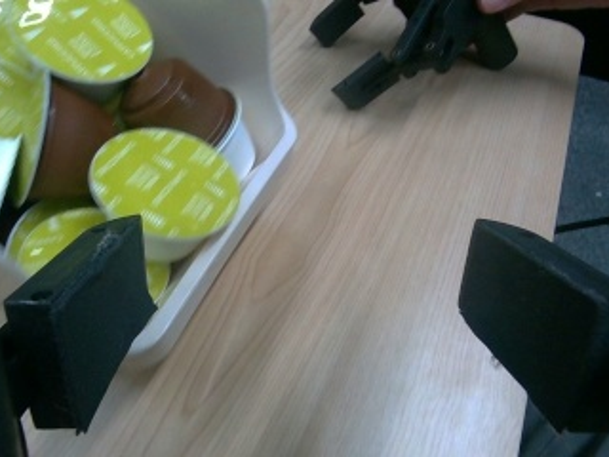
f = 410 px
| d(the surface at column 413, row 128, the capsule located at column 162, row 187) | 20 cm. |
| 3D dist the surface at column 345, row 124 to the surface at column 2, row 225 | 21 cm. |
| the surface at column 54, row 406 distance to camera | 6 cm. |
